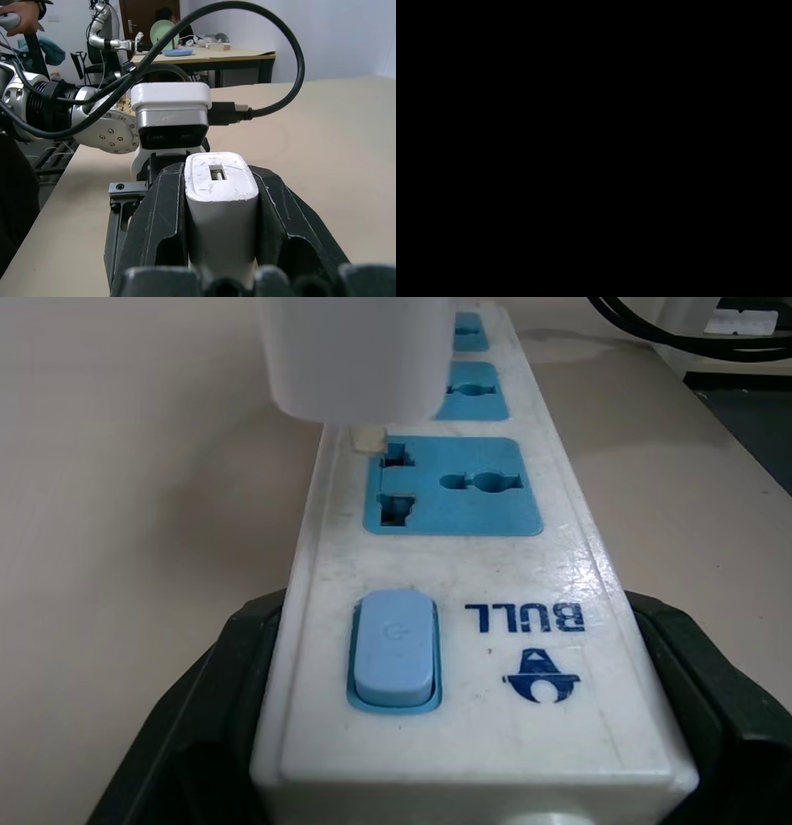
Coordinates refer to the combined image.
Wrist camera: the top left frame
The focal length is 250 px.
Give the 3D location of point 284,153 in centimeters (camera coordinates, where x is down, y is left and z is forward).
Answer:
(0.8, -12.6, 34.5)

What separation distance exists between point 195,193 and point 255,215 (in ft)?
0.06

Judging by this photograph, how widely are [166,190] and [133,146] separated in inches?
7.15

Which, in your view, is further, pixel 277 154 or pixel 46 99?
pixel 277 154

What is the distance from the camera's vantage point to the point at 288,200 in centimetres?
6.6

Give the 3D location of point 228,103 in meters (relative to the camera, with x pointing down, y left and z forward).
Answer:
(-0.029, -0.022, 0.162)

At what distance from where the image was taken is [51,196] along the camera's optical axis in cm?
27.3

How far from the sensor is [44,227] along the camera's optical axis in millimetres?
228

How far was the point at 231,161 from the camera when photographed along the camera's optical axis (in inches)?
3.38

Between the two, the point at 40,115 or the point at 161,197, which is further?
the point at 40,115

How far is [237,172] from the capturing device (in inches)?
3.09

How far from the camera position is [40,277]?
0.585 ft

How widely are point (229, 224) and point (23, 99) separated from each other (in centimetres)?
22.8

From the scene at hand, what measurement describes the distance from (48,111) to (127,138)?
73 mm

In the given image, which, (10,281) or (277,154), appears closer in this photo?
(10,281)

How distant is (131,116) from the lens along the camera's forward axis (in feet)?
0.75

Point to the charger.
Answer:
(219,186)

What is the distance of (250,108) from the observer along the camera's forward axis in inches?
6.54
